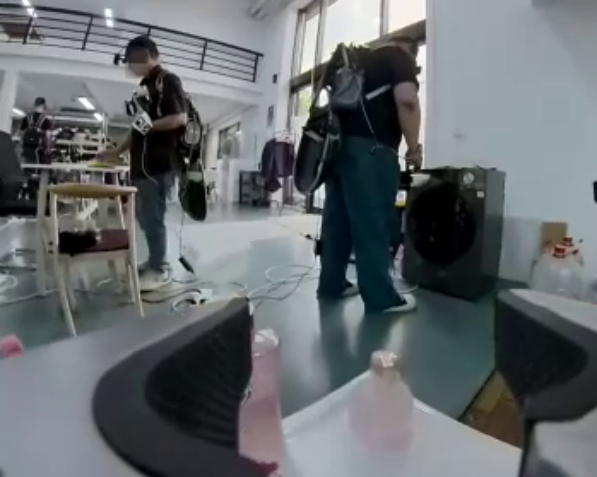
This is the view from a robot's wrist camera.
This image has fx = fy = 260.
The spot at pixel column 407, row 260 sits 5.9 ft from the camera.
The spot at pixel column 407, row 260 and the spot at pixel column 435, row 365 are 3.0 ft apart.
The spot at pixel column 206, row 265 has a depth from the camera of 7.4 ft.
